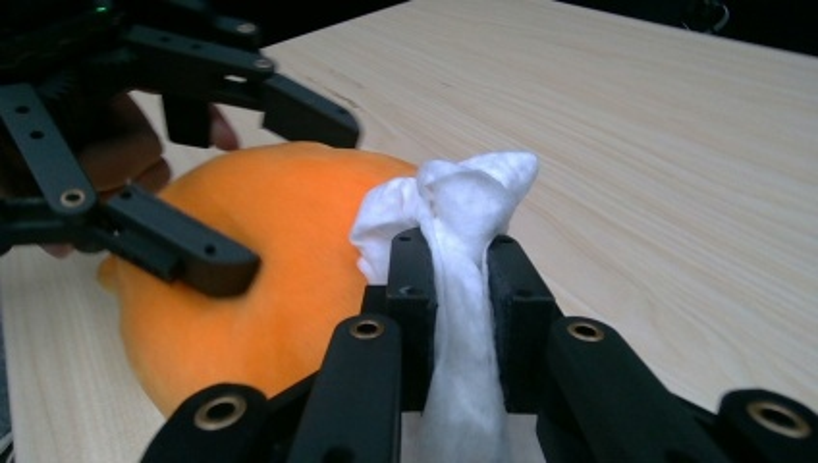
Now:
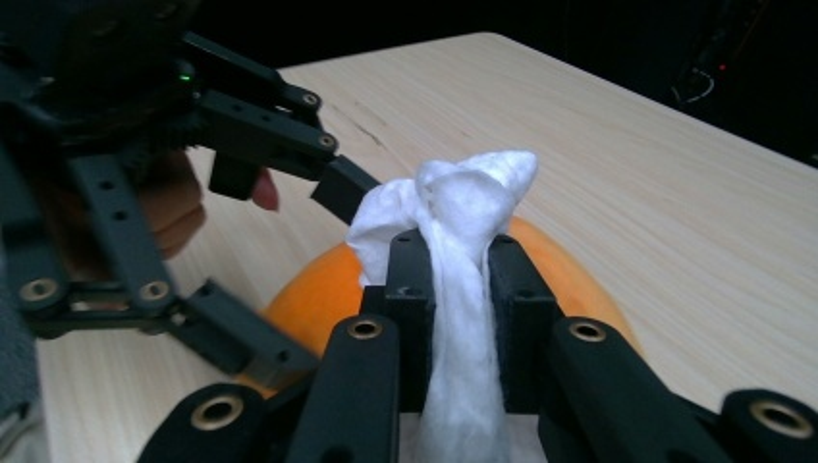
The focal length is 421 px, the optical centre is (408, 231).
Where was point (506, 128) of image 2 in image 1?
[491, 72]
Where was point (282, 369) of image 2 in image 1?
moved
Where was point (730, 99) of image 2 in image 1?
[749, 27]
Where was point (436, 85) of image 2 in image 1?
[415, 42]
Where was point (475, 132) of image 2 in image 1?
[457, 81]
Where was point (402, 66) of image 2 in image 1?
[378, 29]
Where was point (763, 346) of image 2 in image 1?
[799, 258]
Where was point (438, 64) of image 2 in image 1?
[417, 22]
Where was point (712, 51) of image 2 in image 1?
out of view
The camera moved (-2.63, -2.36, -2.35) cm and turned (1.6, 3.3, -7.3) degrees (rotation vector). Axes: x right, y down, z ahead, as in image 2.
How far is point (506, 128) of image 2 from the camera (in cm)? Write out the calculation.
In image 1: (491, 72)
Lens distortion: small
With the camera's turn undone = (491, 72) rotated by (-1.6, -3.3, 7.3) degrees = (484, 97)
Disparity in y = 97 - 128 = -31 px
Pixels from centre = 97 - 231 = -134 px
Depth = (focal length × move down - pixels from centre × move ahead) / disparity = (421 × (-2.36) - (-134) × (-2.35)) / (-31) = (-993.56 - 314.9) / (-31) = -1308.46 / (-31) = 42.2 cm
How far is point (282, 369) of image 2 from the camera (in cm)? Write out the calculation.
In image 1: it moved, so can't triangulate
Estimated depth ≈ 11.3 cm
